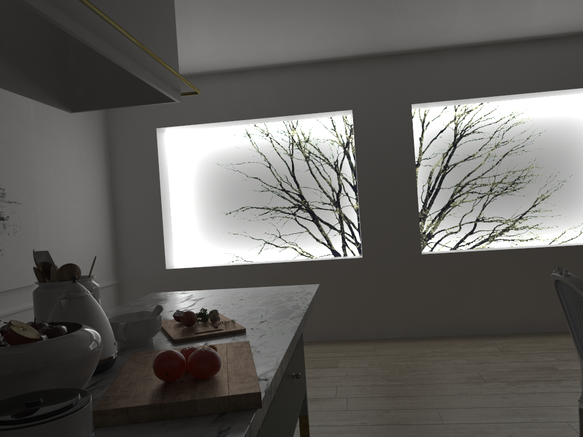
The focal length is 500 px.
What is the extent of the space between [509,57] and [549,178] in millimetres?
1147

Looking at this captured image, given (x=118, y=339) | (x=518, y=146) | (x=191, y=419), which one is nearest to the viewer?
(x=191, y=419)

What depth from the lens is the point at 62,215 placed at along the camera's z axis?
3.76 metres

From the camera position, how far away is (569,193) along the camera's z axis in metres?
4.46

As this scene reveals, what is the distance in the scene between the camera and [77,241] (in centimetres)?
393

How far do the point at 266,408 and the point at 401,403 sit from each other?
2024 millimetres

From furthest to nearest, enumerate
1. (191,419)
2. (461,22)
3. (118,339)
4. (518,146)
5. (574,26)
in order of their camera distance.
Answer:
(518,146)
(574,26)
(461,22)
(118,339)
(191,419)

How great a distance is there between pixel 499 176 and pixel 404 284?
1340 millimetres

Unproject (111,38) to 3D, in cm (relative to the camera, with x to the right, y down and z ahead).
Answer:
(-44, -44, 124)

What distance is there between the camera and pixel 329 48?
3954 millimetres

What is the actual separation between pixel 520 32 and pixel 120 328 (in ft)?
12.4

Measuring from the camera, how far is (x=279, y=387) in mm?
1694

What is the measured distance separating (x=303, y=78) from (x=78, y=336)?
3.73 m

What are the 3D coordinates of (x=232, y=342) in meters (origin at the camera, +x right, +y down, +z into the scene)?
(-0.15, 0.32, 1.29)

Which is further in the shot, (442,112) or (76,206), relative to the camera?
(442,112)

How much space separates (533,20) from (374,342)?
2722 mm

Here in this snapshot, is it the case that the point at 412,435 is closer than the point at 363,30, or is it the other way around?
the point at 412,435

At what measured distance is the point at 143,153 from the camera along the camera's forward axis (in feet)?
14.8

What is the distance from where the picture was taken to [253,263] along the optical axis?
4.49m

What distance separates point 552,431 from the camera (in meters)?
2.32

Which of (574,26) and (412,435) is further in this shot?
(574,26)

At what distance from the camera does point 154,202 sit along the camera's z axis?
451 centimetres

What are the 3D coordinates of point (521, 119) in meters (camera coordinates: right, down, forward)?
(2.05, -0.88, 4.50)
